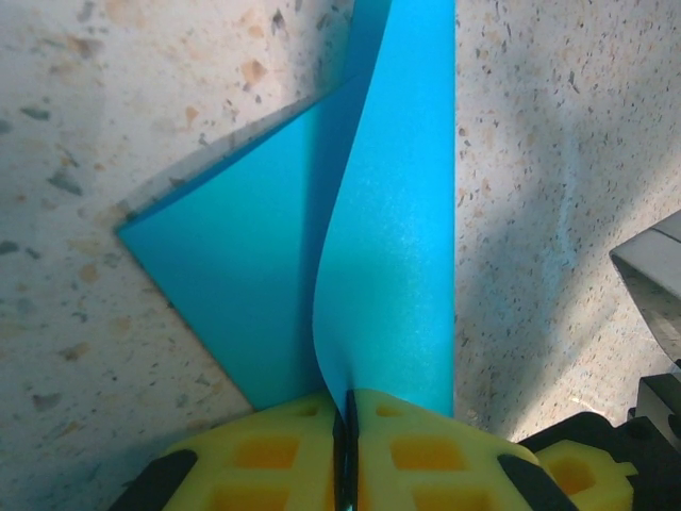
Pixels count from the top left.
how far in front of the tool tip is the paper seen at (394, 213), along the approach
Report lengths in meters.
0.012 m.
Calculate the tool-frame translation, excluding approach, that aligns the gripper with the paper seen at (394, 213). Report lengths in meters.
0.009 m to the right, 0.042 m up.
